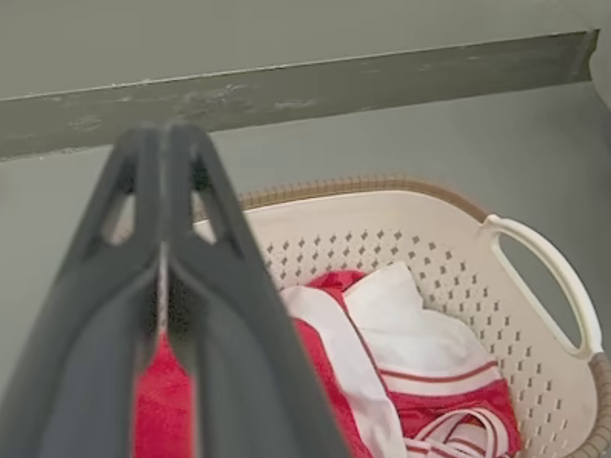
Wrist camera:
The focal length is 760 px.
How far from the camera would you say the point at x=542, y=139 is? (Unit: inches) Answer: 32.9 inches
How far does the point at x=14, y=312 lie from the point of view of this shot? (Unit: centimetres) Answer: 60.6 centimetres
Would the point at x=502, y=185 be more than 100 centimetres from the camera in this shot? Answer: No
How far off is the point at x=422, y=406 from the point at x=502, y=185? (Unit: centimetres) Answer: 29.5 centimetres
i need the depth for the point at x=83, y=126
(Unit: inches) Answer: 28.7 inches
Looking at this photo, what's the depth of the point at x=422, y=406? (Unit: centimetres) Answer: 55.5 centimetres
